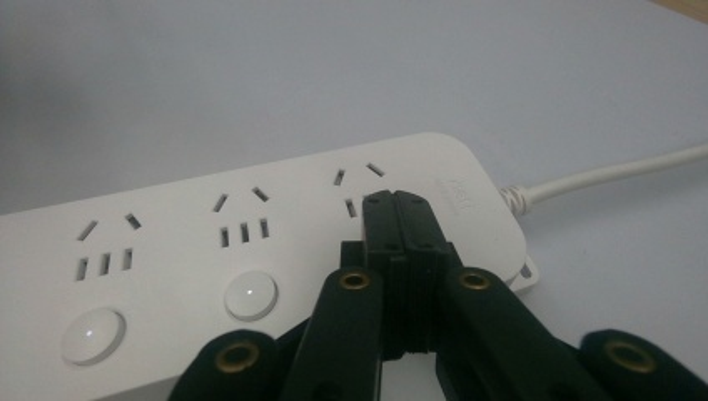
the round button at (251, 291) depth from viewpoint: 0.104 metres
required jaw opening for the round button at (251, 291): 0.014 metres
